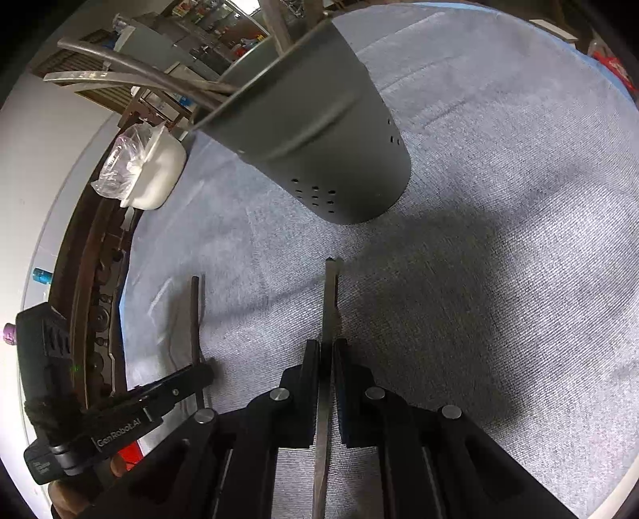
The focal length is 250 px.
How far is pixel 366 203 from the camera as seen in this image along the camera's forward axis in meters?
0.119

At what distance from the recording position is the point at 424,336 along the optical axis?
102mm

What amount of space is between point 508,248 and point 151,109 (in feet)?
5.395

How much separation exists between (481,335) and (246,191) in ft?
0.698

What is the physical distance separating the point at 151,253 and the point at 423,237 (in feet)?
1.311

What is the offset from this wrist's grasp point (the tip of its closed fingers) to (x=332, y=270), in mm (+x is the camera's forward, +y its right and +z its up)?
(8, 4, 43)

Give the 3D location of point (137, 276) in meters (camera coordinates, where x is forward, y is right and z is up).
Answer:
(0.359, -0.340, 0.011)

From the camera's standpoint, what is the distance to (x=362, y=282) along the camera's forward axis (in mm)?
126

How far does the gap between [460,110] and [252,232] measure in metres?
0.178

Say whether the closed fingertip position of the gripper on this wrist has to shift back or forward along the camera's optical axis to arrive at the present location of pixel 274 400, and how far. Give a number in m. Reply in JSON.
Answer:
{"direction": "back", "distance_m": 0.054}

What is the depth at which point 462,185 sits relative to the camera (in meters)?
0.105

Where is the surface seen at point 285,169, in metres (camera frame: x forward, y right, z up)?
(0.092, -0.015, 0.046)

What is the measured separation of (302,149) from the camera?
8.1cm

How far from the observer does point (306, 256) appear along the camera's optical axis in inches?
5.93

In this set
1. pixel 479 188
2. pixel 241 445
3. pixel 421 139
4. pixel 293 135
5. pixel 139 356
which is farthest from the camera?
pixel 139 356

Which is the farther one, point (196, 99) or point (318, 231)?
point (318, 231)

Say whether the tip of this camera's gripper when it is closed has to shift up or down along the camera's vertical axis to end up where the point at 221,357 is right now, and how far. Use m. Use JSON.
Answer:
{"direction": "down", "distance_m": 0.022}

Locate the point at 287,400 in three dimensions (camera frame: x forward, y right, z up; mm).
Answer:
(75, -12, -40)

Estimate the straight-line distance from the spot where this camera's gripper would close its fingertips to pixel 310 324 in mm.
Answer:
16

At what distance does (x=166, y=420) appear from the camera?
0.207m

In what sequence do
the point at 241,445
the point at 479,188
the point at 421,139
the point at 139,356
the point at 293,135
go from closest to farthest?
the point at 241,445
the point at 293,135
the point at 479,188
the point at 421,139
the point at 139,356

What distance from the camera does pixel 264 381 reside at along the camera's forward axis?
14.4 centimetres

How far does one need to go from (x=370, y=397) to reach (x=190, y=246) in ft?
0.819

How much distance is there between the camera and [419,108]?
130 mm

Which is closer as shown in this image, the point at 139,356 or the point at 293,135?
the point at 293,135

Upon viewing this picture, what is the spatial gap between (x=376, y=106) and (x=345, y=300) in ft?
0.313
